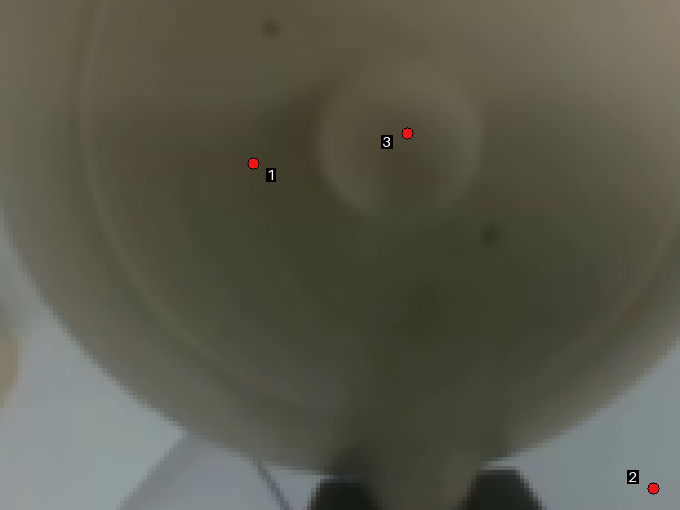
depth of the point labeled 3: 5.0 inches
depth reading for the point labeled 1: 5.0 inches
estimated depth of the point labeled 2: 17.0 inches
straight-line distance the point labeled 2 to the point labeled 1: 13.8 inches
